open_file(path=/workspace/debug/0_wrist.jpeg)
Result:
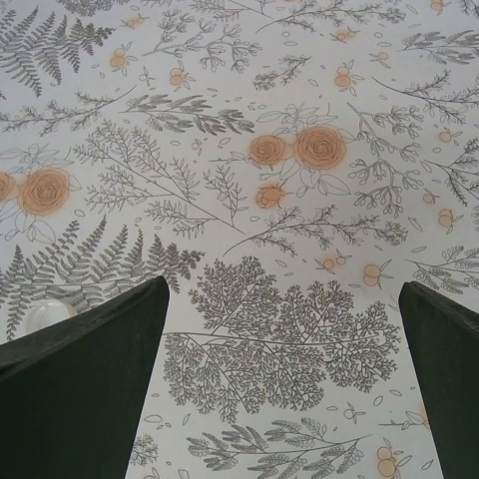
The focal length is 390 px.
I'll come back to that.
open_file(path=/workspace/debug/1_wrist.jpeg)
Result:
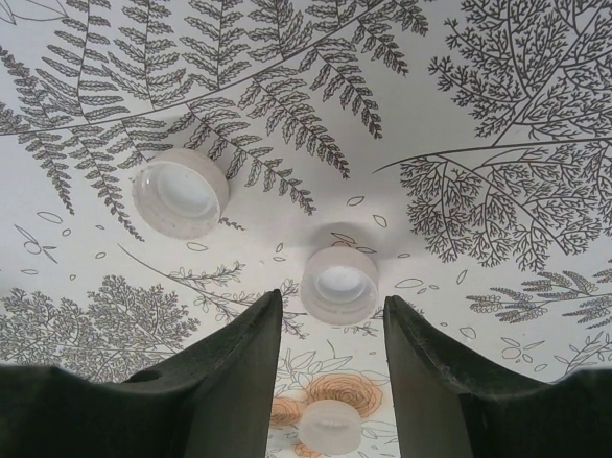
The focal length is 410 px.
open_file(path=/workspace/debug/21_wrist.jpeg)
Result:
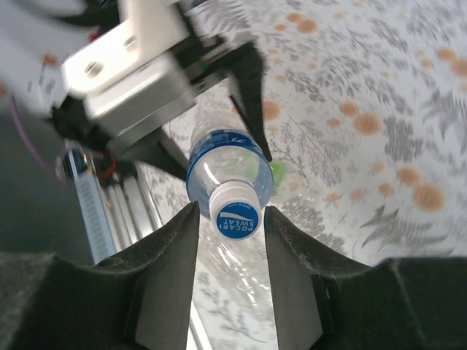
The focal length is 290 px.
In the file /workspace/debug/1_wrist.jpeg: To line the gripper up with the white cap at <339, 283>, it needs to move 0.003m right.
